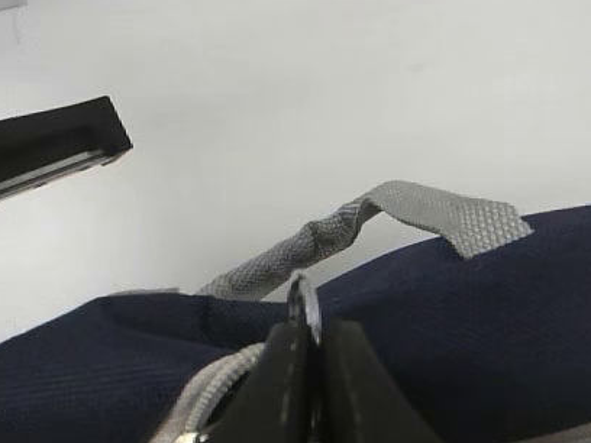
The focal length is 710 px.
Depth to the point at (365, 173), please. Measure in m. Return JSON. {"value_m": 0.438}
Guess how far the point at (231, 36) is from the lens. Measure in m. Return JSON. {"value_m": 0.494}
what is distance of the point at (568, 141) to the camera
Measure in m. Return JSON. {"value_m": 0.444}
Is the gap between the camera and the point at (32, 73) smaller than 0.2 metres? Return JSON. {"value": false}
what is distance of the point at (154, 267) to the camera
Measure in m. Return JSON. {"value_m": 0.410}
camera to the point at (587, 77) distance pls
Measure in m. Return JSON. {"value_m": 0.468}
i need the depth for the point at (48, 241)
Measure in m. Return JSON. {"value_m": 0.420}
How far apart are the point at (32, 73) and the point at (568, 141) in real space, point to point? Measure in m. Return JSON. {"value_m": 0.351}
